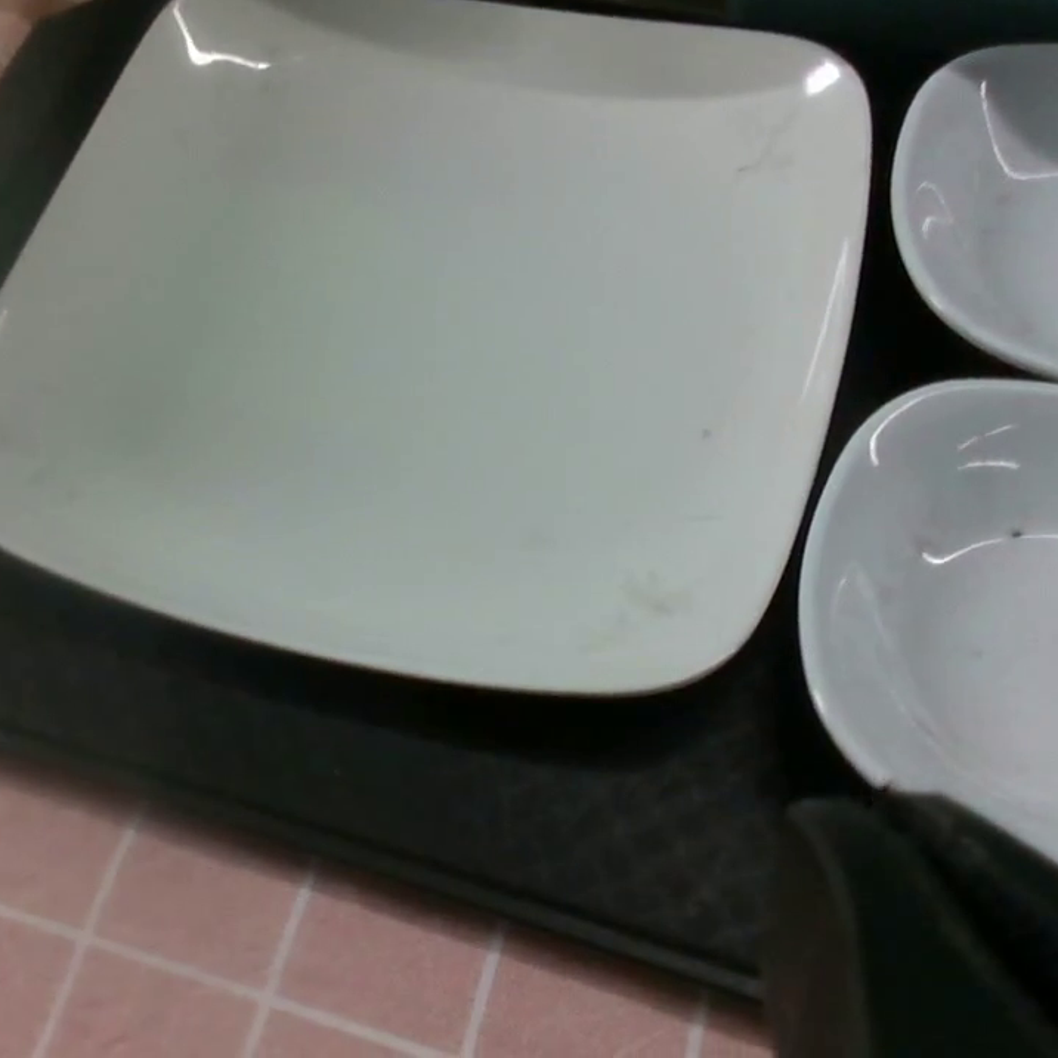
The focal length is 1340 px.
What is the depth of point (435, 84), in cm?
45.4
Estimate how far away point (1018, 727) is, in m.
0.327
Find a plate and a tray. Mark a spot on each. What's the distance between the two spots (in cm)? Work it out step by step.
Plate: pixel (389, 398), depth ≈ 39.6 cm
Tray: pixel (585, 823), depth ≈ 32.8 cm
Gap in the image plane ≈ 12.2 cm
Depth gap = 39.6 − 32.8 = 6.8 cm
Straight-line distance = √(gap in the image plane² + depth gap²) = √(12.2² + 6.8²) = 14.0 cm
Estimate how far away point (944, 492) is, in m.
0.360
